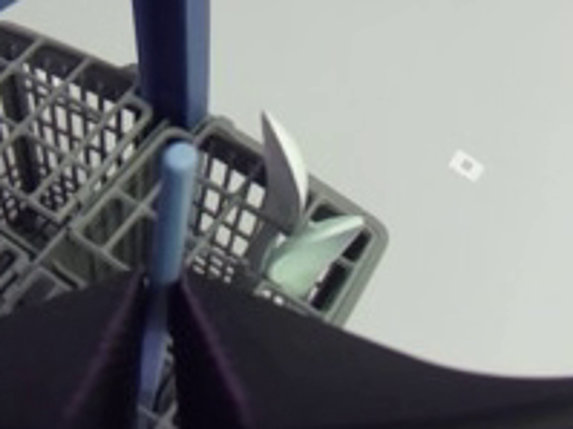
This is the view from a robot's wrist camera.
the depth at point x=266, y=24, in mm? Approx. 397 millimeters.
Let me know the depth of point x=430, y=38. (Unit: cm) Approx. 41.7 centimeters.
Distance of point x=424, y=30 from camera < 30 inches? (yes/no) Yes.
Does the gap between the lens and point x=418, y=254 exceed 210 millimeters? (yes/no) Yes.
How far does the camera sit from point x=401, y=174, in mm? Approx. 352 millimeters.
